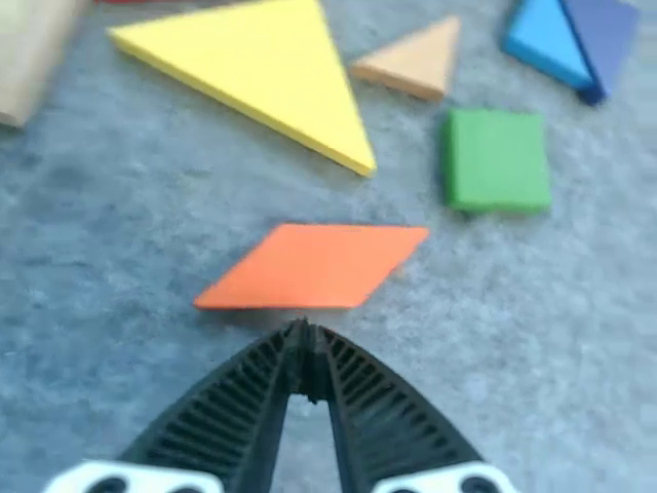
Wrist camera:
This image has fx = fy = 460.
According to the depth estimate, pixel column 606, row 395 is 15.6 cm from the camera.
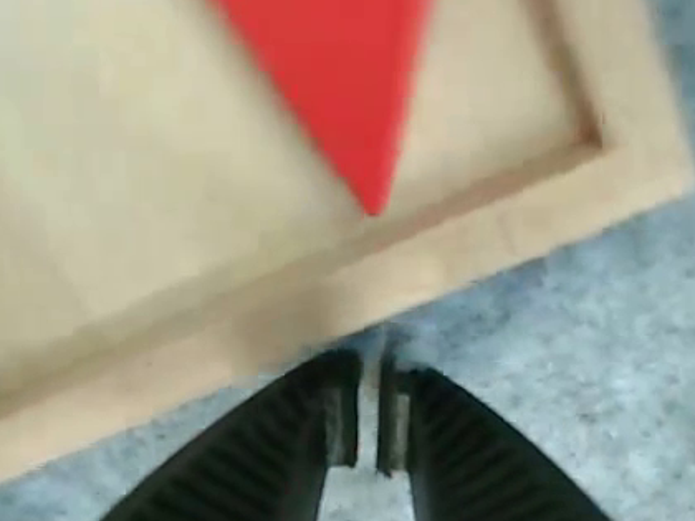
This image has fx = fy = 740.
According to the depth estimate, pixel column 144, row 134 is 10.4 cm from the camera.
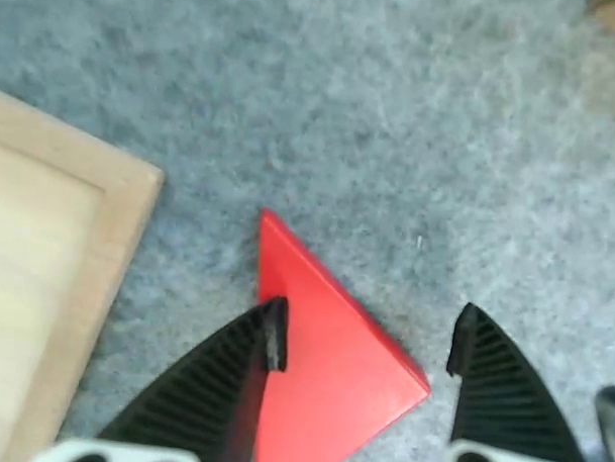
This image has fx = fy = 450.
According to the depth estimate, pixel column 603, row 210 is 12.3 cm from the camera.
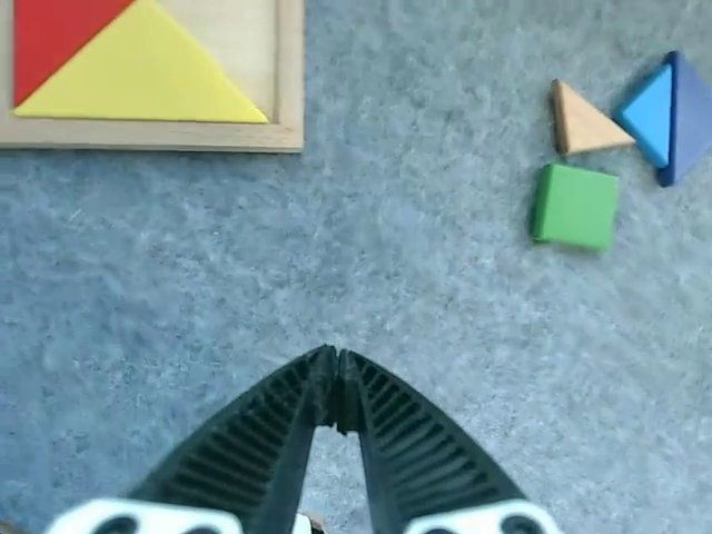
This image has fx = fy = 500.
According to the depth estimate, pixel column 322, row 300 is 21.9 cm from the camera.
